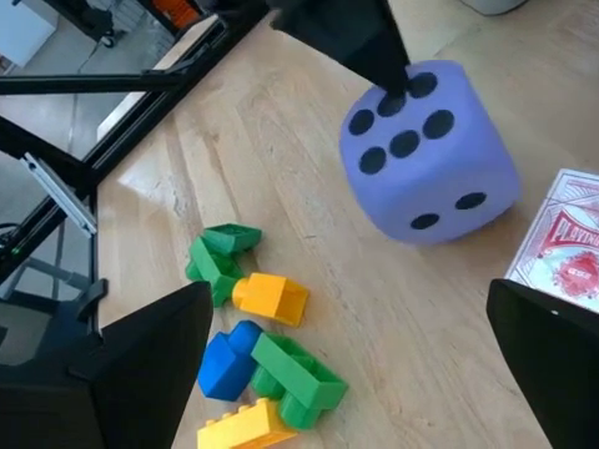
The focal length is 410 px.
When you look at this photo, can you tell me which of the two, point (270, 326) or point (214, 150), is positioned farther away from the camera that took it?
point (214, 150)
Estimate the camera's range to point (478, 302).
24.0 cm
which one is more distant point (348, 272) or point (149, 61)
point (149, 61)
